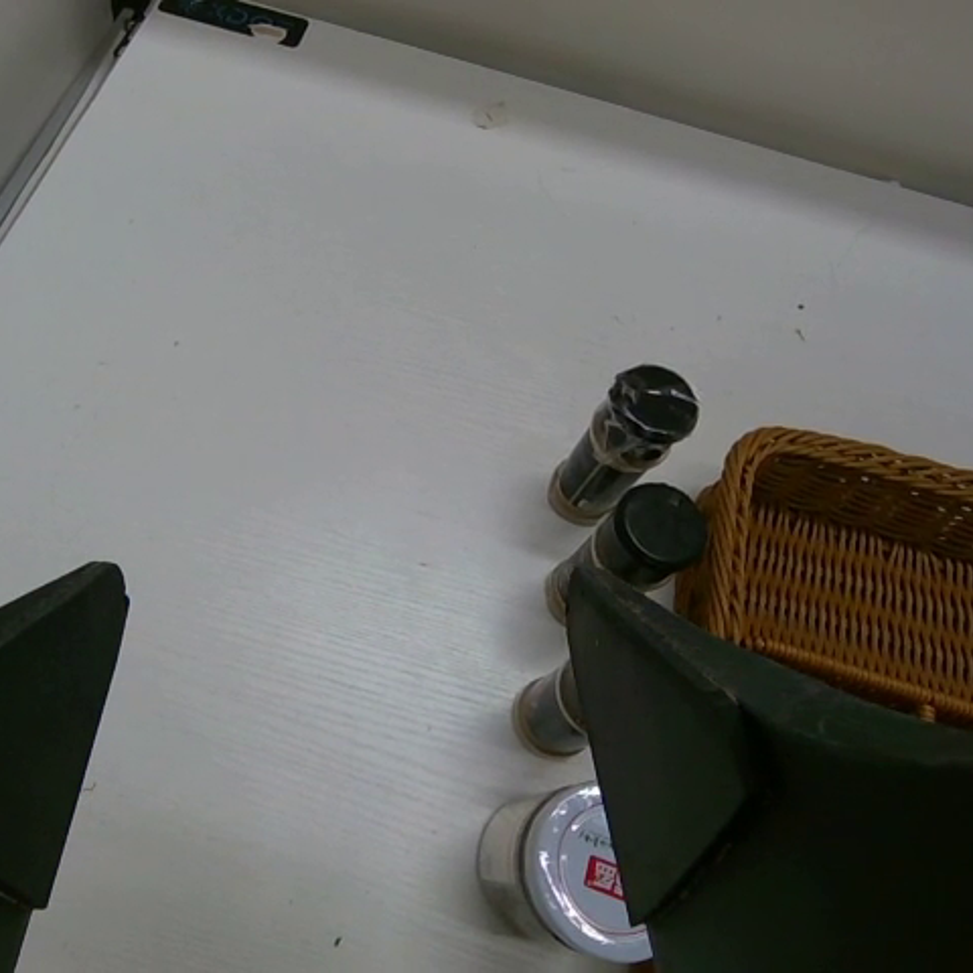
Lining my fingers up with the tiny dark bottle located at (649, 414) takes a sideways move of 0.130 m right.
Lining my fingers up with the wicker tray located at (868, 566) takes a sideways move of 0.286 m right.
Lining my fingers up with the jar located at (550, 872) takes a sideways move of 0.070 m right.
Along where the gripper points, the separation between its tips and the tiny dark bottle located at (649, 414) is 0.173 m.
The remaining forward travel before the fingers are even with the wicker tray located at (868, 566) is 0.171 m.
